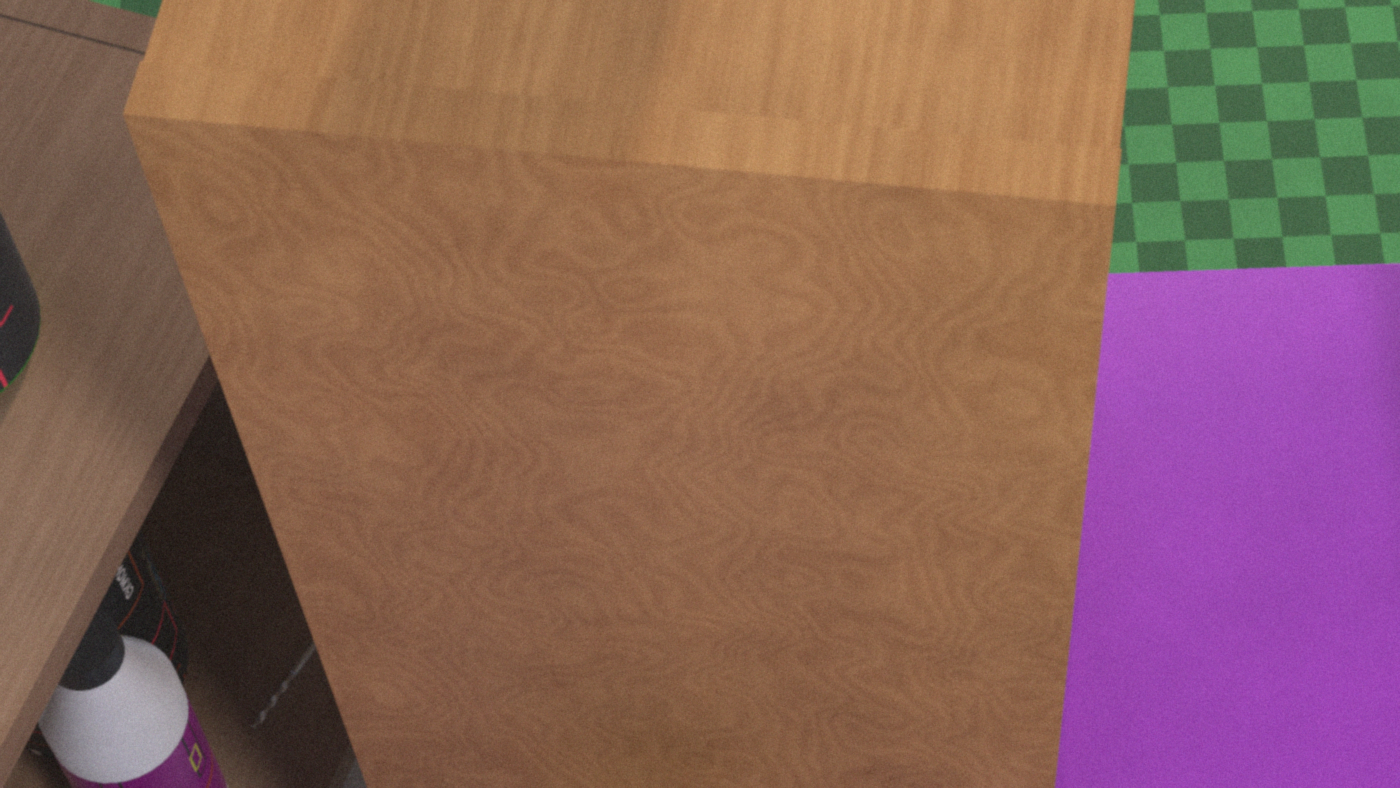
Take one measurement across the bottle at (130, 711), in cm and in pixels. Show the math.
True size ~ 5.4 cm
Opposite edges: (52, 749), (182, 688)
Size in the image = sqrt((182 - 52)**2 + (749 - 688)**2) = 144 px
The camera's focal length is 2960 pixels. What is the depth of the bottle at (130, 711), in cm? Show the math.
Depth = focal length * true size / size in the image = 2960 * 5.4 / 144 = 111.0 cm
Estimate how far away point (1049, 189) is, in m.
0.666
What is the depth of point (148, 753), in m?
1.138
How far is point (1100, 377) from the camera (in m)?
1.355
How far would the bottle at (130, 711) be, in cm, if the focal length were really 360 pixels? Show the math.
Depth = focal length * true size / size in the image = 360 * 5.4 / 144 = 13.5 cm
